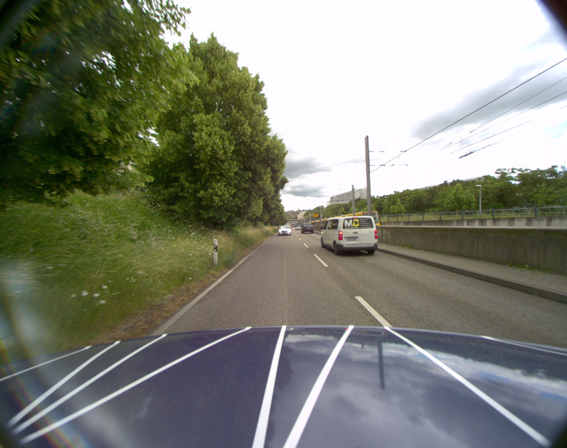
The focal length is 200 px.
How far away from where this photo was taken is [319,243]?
54.5 feet

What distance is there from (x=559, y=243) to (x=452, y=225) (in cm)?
1740

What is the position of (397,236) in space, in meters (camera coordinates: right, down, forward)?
(6.00, 0.52, 10.57)

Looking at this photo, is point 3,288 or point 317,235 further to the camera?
point 317,235

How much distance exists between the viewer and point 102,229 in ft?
19.7

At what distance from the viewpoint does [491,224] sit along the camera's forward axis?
1538 centimetres

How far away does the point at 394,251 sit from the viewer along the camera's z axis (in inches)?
386

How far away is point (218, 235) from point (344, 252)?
24.9ft

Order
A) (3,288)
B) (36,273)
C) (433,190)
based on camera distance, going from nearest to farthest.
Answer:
(3,288)
(36,273)
(433,190)

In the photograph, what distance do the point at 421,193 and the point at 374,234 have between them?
69136 millimetres

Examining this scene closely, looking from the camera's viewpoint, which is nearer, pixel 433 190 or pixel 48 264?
pixel 48 264

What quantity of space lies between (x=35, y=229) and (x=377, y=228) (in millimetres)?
10135

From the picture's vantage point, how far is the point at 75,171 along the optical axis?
119 inches

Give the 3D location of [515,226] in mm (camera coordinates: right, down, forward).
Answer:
(16022, -15, 13790)

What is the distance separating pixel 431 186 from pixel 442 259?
6817 centimetres

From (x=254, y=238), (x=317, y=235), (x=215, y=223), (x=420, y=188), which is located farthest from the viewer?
(x=420, y=188)

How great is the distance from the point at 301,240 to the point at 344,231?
1140cm

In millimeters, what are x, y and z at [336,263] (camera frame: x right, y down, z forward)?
(2144, 1540, 8283)

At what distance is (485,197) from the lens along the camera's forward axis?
4376 cm

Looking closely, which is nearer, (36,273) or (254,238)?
(36,273)

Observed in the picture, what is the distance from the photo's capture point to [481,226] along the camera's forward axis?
16.1m

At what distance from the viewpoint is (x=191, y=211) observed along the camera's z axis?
1099 centimetres

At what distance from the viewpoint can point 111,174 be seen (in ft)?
10.5
